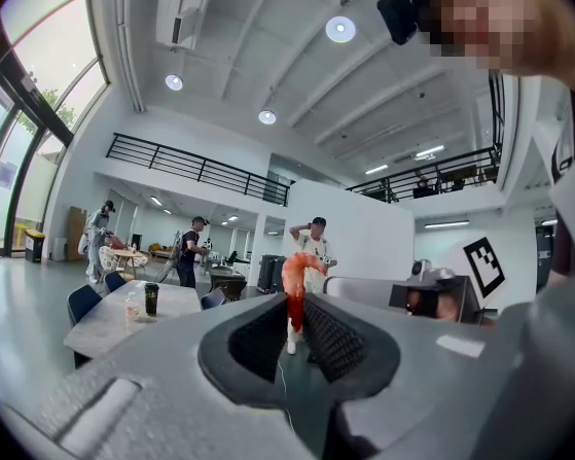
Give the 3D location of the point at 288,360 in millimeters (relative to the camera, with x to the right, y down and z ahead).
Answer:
(-7, 1519, 1523)

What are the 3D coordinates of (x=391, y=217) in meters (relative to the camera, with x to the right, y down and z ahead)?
(1.752, -0.191, 2.301)

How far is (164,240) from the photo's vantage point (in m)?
6.751

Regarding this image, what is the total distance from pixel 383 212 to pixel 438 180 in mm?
2295

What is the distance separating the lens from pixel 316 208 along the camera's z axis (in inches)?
157.13

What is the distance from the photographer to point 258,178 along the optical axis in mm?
5139

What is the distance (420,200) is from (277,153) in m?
4.992

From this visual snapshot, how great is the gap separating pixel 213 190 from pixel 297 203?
2.573 m

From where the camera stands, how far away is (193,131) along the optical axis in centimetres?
405.1

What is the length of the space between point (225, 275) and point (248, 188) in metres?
3.196

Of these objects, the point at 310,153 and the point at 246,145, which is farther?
the point at 310,153

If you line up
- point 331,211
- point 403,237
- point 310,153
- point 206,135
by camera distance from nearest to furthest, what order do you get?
point 403,237 < point 331,211 < point 206,135 < point 310,153

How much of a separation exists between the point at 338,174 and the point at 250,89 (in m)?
5.253

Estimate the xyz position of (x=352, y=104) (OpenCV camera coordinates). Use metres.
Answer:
(2.201, -4.332, 4.136)

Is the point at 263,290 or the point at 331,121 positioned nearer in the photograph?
the point at 263,290

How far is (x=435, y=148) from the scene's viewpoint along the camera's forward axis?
4.121 metres

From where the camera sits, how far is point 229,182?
4.700 metres

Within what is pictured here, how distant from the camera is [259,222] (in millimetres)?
4952

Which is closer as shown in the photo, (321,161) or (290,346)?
(290,346)

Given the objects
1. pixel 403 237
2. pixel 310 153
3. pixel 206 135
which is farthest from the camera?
pixel 310 153

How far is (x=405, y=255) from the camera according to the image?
2.023 m

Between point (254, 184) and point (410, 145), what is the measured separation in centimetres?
678.4

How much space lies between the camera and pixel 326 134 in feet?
18.421
